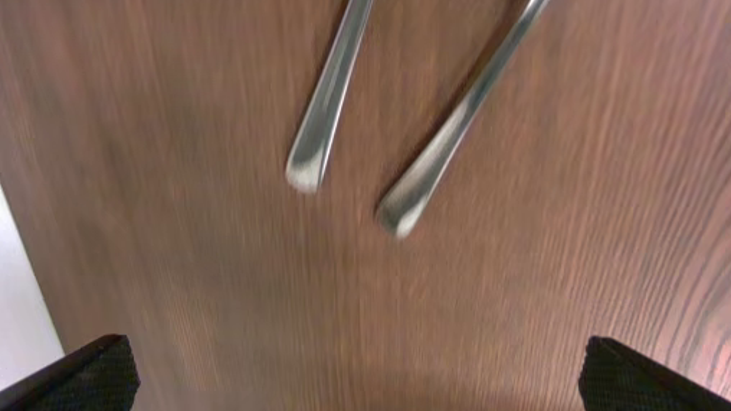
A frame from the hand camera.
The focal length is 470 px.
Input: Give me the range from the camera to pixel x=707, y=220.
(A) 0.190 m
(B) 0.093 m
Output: A
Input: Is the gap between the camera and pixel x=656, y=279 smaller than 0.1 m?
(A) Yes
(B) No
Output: B
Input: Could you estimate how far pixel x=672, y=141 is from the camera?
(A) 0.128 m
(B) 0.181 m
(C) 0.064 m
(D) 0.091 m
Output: B
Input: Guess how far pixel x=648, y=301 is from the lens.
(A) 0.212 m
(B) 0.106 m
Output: A
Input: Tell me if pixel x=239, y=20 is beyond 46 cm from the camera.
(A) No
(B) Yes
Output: A
